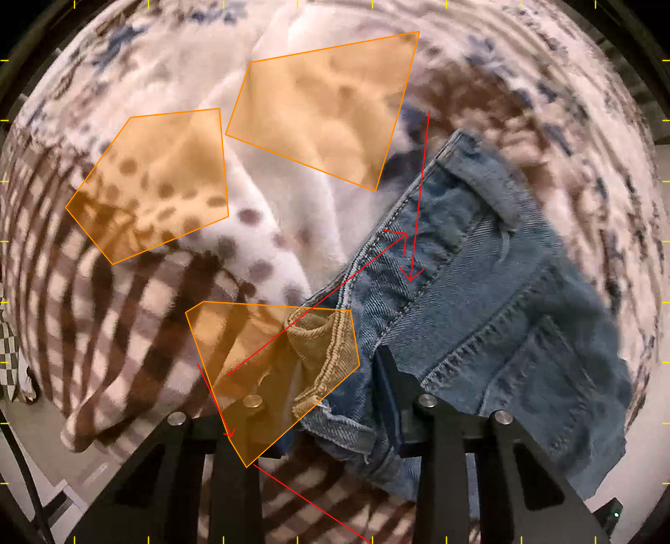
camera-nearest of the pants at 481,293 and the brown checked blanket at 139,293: the brown checked blanket
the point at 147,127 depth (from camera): 10.0 cm
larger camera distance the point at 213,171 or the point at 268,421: the point at 213,171
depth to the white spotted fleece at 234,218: 10.6 cm
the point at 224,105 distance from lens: 10.9 cm
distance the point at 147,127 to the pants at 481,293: 21.4 cm
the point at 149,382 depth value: 9.4 cm
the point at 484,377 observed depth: 12.4 cm
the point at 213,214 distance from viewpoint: 10.4 cm
